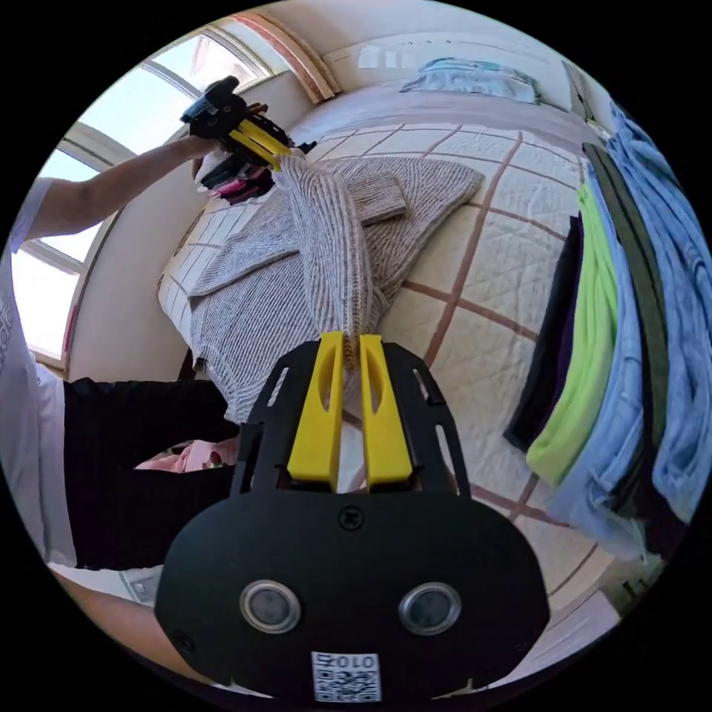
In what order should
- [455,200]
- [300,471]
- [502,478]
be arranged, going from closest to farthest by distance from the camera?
[300,471]
[502,478]
[455,200]

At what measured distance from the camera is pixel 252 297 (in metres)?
0.33

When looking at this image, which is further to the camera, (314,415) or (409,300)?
(409,300)

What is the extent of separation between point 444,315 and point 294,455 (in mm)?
220

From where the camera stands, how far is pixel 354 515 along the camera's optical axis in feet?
0.15

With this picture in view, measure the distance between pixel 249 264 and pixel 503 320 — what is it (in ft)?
1.41

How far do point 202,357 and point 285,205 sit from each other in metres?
0.37

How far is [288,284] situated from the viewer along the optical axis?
0.946ft

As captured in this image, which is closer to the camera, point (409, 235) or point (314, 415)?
point (314, 415)

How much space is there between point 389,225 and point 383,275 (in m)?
0.09

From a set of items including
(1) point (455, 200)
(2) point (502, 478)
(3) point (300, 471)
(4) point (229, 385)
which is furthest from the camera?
(4) point (229, 385)

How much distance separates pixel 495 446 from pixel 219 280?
0.56 m

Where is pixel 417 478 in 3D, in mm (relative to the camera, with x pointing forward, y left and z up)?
(60, -20, -37)

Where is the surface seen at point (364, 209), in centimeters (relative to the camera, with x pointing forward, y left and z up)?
(26.6, -1.1, 23.7)

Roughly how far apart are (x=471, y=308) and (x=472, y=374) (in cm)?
7.7

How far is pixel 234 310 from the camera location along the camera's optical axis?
1.154 ft

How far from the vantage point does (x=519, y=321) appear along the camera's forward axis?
191mm

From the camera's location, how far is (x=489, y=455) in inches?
7.03

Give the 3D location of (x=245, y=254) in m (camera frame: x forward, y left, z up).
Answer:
(0.368, 0.237, 0.234)

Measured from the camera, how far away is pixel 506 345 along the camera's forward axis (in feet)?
0.63

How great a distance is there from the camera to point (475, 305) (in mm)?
213

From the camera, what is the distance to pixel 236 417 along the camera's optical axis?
0.982ft

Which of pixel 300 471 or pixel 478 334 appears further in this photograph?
pixel 478 334
